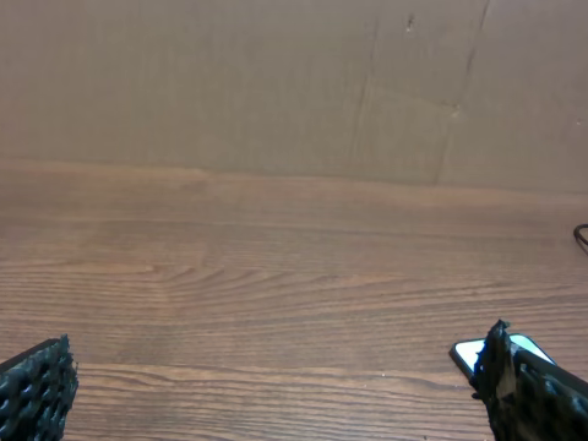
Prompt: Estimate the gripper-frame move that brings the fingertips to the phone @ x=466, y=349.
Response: right 164 millimeters / down 163 millimeters / forward 172 millimeters

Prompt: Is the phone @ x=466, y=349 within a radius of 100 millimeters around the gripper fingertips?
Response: no

